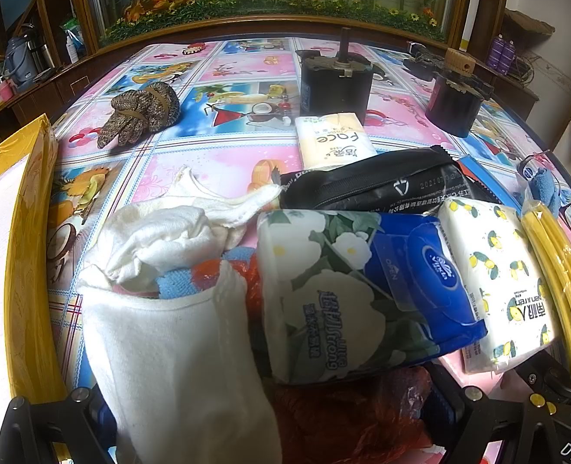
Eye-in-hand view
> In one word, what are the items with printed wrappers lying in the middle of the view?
Packs
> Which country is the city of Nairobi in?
Kenya
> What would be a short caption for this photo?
Assorted packs and cloth on a table
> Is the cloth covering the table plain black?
No, it's colourful and patterned.
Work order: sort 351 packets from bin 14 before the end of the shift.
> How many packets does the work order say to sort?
The work order says to sort 351 packets.
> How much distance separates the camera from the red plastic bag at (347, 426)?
0.061 metres
